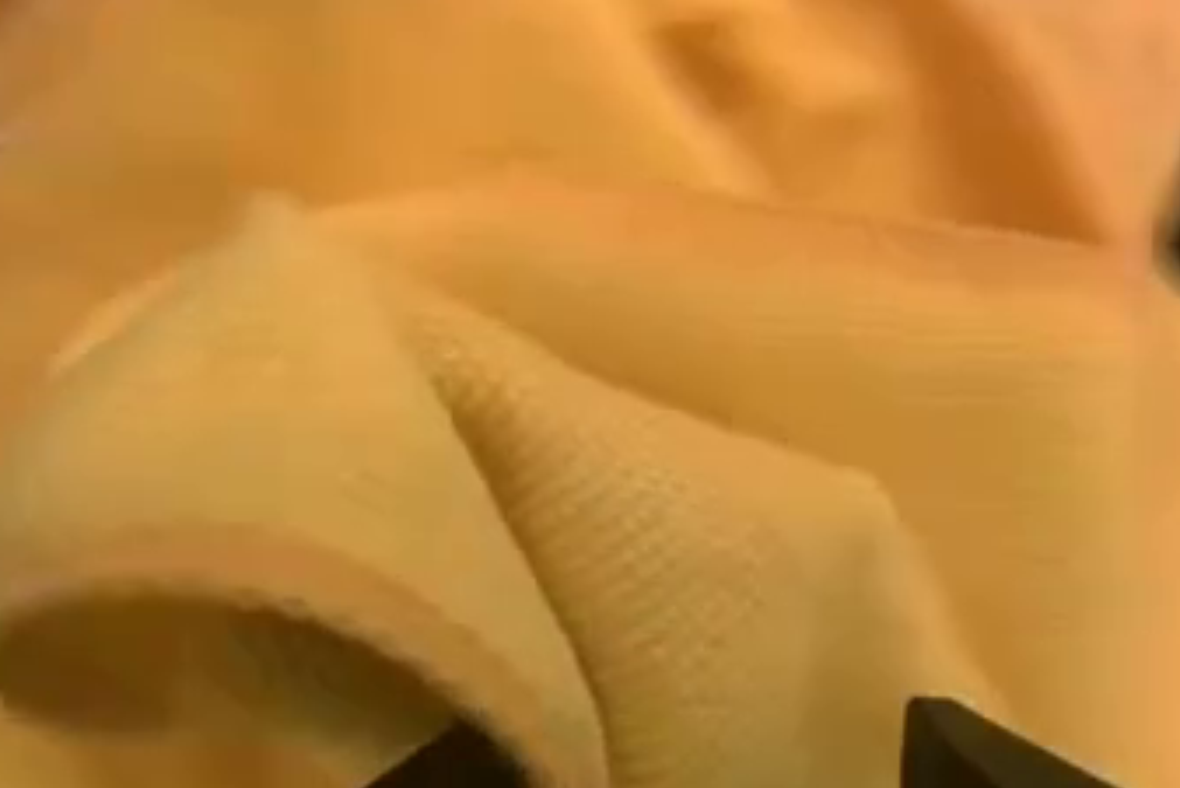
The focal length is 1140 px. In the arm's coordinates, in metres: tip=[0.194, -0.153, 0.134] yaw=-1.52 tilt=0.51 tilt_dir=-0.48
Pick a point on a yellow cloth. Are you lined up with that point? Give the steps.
Yellow cloth: pixel (358, 397)
Going straight down, the gripper lands at: (735, 735)
Error right in the picture ≈ -0.037 m
Error up in the picture ≈ 0.029 m
Picture right, in the arm's axes = (cos(yaw), sin(yaw)) = (cos(-1.52), sin(-1.52)) = (0.051, -0.999)
Picture up, in the arm's axes = (-sin(yaw), cos(yaw)) = (0.999, 0.051)
Move = error right * picture right + error up * picture up = -0.037 * (0.051, -0.999) + 0.029 * (0.999, 0.051) = (0.027, 0.038) m
Target = tip + move = (0.194, -0.153) + (0.027, 0.038) = (0.221, -0.115) m
Distance to move = sqrt(0.027^2 + 0.038^2) = 0.047 m
Lined up (within 0.02 m)? 0.047 >= 0.02, so no
